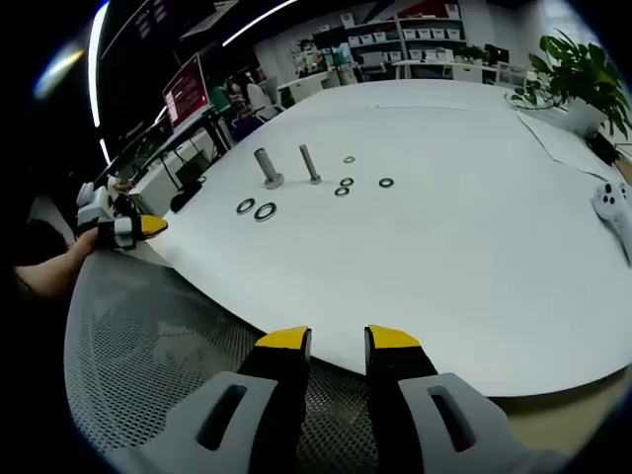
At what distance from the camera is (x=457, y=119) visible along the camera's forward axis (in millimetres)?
334

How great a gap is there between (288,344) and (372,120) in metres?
0.468

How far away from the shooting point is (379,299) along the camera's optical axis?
0.511 feet

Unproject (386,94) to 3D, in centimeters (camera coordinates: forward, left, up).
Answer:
(59.4, -20.7, 50.1)

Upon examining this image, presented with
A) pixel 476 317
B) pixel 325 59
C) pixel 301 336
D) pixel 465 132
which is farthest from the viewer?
pixel 325 59

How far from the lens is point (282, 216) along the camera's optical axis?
265mm

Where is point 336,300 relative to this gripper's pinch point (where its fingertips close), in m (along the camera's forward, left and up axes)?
(0.039, 0.005, 0.002)

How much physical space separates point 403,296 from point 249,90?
8.208 ft

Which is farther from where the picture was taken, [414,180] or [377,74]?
[377,74]

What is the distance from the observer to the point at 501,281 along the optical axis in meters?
0.126

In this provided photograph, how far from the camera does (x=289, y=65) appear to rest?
359.0 cm

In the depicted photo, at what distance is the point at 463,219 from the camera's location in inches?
7.00

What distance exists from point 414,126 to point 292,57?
16.697 ft

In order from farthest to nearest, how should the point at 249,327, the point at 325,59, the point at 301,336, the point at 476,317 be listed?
the point at 325,59 > the point at 249,327 > the point at 476,317 > the point at 301,336

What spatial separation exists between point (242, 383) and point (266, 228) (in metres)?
0.219

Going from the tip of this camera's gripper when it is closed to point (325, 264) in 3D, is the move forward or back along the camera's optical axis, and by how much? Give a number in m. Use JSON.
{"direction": "forward", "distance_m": 0.067}

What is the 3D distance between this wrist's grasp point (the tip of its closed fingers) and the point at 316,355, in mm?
42

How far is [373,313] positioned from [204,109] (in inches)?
31.51

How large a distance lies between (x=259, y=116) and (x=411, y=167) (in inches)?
88.74

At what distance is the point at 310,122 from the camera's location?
0.534 meters

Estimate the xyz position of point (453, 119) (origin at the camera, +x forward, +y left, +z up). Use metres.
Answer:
(0.338, -0.270, 0.250)

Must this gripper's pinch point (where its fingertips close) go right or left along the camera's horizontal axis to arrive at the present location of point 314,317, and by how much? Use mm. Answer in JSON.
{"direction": "left", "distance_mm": 22}

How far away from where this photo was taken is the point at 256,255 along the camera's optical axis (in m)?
0.232

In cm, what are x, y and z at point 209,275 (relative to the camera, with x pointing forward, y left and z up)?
(23.5, 15.2, -5.0)

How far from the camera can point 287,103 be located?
10.170ft

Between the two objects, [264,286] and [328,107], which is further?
[328,107]

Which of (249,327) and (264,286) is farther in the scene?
(264,286)
